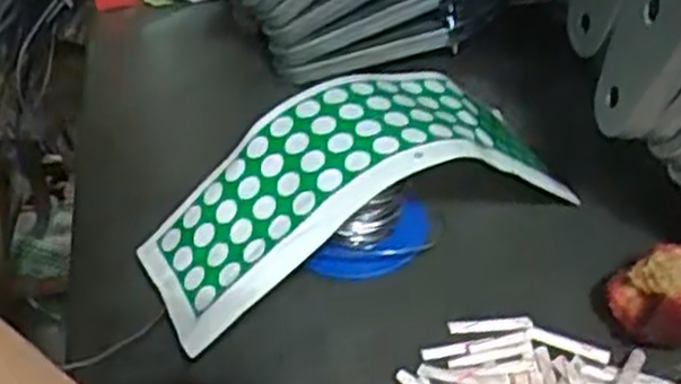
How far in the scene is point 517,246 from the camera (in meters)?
0.378

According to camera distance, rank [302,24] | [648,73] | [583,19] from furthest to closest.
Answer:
[302,24] → [583,19] → [648,73]

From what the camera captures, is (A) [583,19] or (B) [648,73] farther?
(A) [583,19]

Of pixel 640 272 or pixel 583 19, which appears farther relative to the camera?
pixel 583 19

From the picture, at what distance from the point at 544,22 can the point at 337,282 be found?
0.780 feet

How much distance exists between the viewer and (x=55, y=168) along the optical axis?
1.642 metres

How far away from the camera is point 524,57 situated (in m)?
0.521

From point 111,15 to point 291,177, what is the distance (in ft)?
1.097

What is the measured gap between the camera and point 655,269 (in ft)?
1.056

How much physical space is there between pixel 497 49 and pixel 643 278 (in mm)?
226

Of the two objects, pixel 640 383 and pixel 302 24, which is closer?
pixel 640 383

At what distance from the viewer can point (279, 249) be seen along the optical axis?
0.321 meters

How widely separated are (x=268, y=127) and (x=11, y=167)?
38.71 inches

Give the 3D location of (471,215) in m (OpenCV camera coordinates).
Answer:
(0.059, 0.011, 0.395)

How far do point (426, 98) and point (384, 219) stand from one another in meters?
0.055

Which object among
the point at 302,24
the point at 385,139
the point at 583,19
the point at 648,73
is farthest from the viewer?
the point at 302,24

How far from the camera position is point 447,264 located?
0.365 metres

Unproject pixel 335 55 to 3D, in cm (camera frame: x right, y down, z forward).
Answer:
(-0.3, -7.8, 50.3)

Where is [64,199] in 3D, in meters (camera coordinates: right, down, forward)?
(-0.551, 0.015, 1.753)

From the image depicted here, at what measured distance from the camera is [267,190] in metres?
0.338

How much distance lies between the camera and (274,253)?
1.052 feet

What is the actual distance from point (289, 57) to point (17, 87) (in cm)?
25.3

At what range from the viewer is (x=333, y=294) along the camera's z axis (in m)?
0.362
